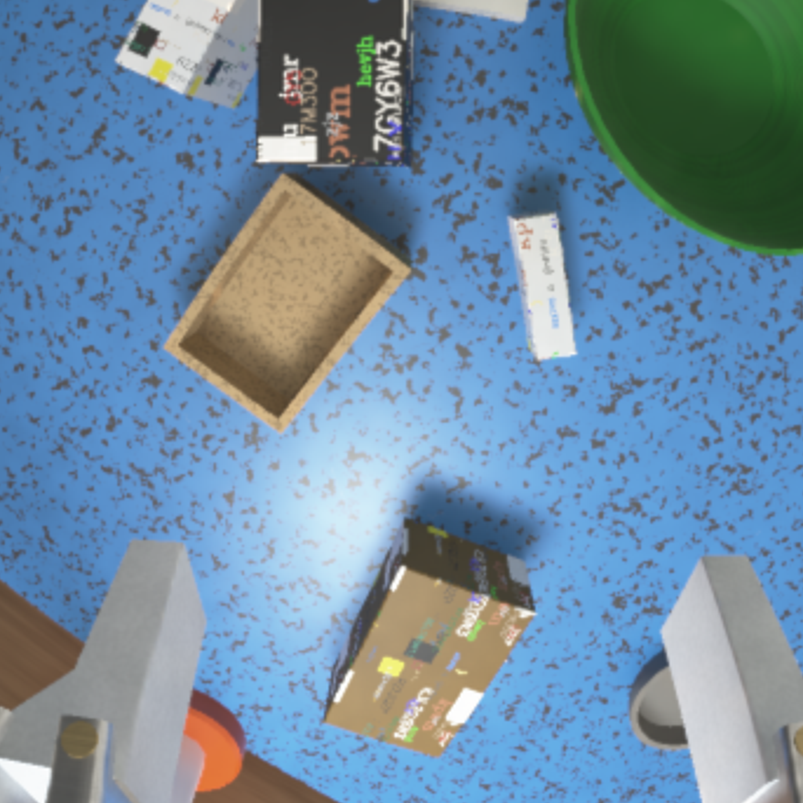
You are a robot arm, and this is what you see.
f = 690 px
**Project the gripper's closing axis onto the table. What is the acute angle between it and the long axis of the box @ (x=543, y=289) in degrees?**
77°.

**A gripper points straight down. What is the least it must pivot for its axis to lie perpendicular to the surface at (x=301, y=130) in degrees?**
0°.

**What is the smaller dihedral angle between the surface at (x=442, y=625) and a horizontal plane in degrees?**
0°.

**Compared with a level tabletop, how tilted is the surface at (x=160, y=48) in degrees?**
0°.

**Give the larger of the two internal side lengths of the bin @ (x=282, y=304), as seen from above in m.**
0.08 metres.

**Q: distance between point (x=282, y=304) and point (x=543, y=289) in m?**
0.12 metres.

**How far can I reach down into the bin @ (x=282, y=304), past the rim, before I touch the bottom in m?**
0.03 metres.

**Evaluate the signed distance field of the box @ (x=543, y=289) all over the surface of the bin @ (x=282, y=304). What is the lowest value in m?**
0.05 metres.

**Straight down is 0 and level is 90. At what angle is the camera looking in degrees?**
19°.

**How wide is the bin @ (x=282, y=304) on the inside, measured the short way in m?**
0.06 metres.

